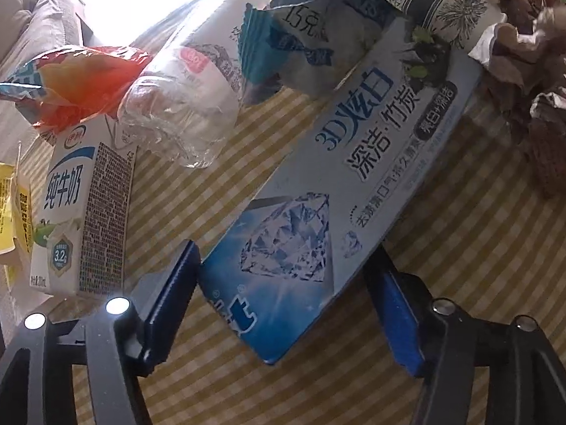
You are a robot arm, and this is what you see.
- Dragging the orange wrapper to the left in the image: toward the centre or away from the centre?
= away from the centre
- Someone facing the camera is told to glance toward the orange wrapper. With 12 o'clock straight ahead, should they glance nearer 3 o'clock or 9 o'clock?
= 3 o'clock
